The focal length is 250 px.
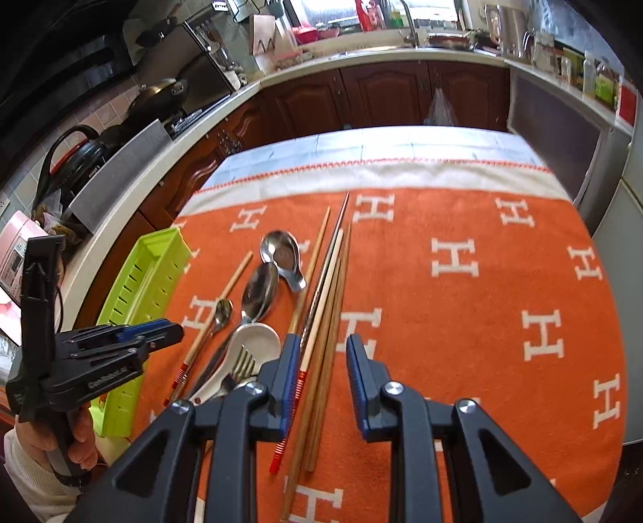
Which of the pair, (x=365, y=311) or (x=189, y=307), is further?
(x=189, y=307)

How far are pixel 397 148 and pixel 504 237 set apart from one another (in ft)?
0.754

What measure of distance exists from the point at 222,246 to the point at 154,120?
2.444 ft

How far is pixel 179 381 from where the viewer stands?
8.20 inches

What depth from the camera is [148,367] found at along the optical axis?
232 mm

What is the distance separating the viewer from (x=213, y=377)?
196 millimetres

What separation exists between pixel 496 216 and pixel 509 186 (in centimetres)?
7.3

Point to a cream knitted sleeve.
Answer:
[30,479]

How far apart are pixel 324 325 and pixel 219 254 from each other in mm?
185

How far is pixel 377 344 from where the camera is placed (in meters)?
0.186

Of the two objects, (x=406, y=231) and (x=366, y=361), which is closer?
(x=366, y=361)

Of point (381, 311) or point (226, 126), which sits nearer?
point (381, 311)

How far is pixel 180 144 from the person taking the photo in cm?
48.6

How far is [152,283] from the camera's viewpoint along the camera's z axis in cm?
25.1

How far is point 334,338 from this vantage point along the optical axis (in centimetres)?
19.6

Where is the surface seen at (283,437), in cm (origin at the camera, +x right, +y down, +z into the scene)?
(-1.2, 5.0, 6.5)

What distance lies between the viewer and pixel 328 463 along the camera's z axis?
141 mm

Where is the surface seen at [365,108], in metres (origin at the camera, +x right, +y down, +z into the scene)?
(0.189, -0.728, 0.874)
